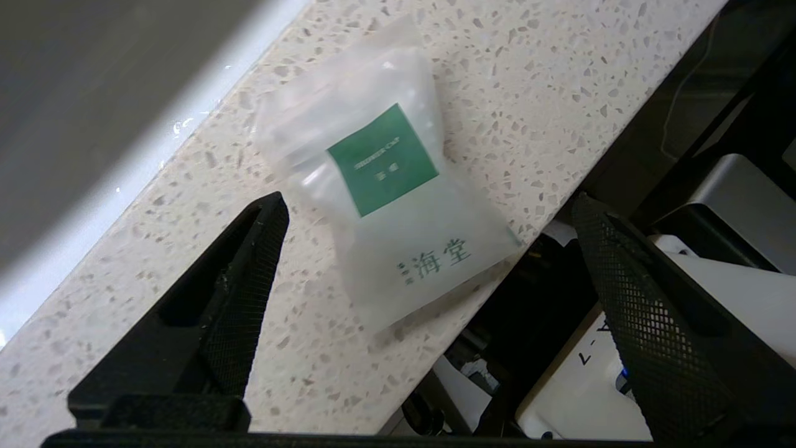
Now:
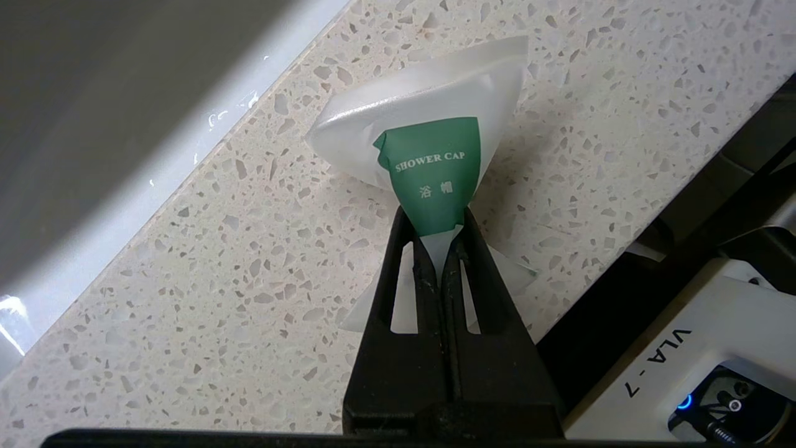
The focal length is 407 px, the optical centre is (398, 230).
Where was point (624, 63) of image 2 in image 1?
[540, 56]
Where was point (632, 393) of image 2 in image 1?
[584, 361]
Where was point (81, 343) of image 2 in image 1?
[63, 328]
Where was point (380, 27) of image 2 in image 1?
[330, 31]
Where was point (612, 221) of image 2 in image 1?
[541, 192]
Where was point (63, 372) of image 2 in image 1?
[45, 358]
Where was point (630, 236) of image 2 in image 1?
[557, 203]
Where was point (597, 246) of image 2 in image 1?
[530, 213]
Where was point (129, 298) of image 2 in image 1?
[109, 284]
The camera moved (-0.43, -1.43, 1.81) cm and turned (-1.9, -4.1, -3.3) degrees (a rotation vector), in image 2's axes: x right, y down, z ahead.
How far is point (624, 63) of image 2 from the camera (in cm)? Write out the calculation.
In image 1: (540, 56)
Lens distortion: small
Without the rotation = (540, 56) rotated by (1.9, 4.1, 3.3) degrees = (587, 44)
Disparity in x = 587 - 624 = -37 px
Pixels from centre = 587 - 398 = 189 px
Depth = (focal length * move right - pixels from centre * move ahead) / disparity = (407 * (-0.43) - 189 * 1.81) / (-37) = (-175.01 - 342.09) / (-37) = -517.1 / (-37) = 14.0 cm
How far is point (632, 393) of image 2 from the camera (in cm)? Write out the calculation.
In image 1: (584, 361)
Lens distortion: small
Without the rotation = (584, 361) rotated by (1.9, 4.1, 3.3) degrees = (610, 362)
Disparity in y = 362 - 393 = -31 px
Pixels from centre = 362 - 230 = 132 px
Depth = (focal length * move down - pixels from centre * move ahead) / disparity = (407 * (-1.43) - 132 * 1.81) / (-31) = (-582.01 - 238.92) / (-31) = -820.93 / (-31) = 26.5 cm
